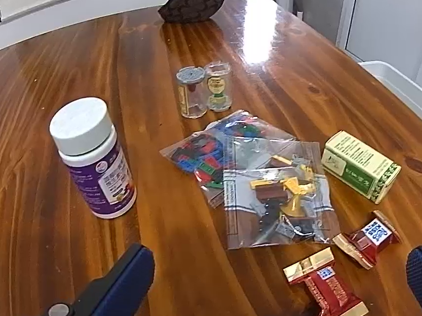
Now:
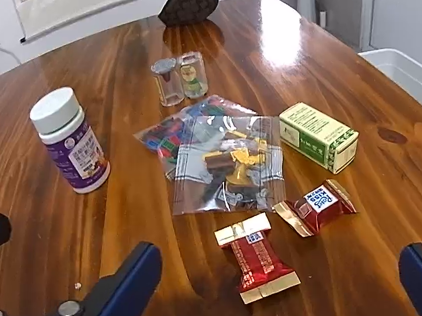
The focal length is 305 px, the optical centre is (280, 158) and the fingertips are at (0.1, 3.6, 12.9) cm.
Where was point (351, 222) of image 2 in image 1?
[396, 250]
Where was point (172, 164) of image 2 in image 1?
[214, 190]
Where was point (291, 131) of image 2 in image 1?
[337, 161]
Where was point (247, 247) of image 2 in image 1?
[321, 283]
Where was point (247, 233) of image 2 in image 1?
[315, 269]
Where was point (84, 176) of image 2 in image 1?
[112, 201]
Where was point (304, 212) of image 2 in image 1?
[362, 245]
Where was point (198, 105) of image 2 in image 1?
[226, 121]
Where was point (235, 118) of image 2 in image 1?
[272, 141]
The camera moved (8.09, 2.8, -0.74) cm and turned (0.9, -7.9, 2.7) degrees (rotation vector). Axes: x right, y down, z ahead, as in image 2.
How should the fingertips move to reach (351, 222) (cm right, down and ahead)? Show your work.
Same point in image 1: (396, 250)
Lens distortion: too large to triangulate
Depth ≈ 22.9 cm
Right of the camera ≈ 5.5 cm
Down from the camera ≈ 5.0 cm
Offset = (right, down, depth) - fingertips = (5.5, 5.0, 22.9) - (0.1, 3.6, 12.9) = (5.4, 1.4, 10.0) cm
Between the fingers? no
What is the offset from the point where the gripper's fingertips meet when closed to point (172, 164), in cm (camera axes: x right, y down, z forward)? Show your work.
Same point in image 1: (214, 190)
Lens distortion: small
With the camera's turn undone = (214, 190) rotated by (-0.9, 7.9, -2.7) degrees = (259, 196)
Parallax in x = 259 - 172 = 87 px
Pixels from centre = 259 - 280 = -21 px
Depth = (focal length · move right - pixels from centre · move ahead) / parallax = (305 · 8.09 - (-21) · (-0.74)) / 87 = (2467.45 - 15.54) / 87 = 2451.91 / 87 = 28.2 cm
Right of the camera ≈ -10.5 cm
Down from the camera ≈ 0.6 cm
Offset = (right, down, depth) - fingertips = (-10.5, 0.6, 28.2) - (0.1, 3.6, 12.9) = (-10.6, -3.0, 15.3) cm
Between the fingers? no
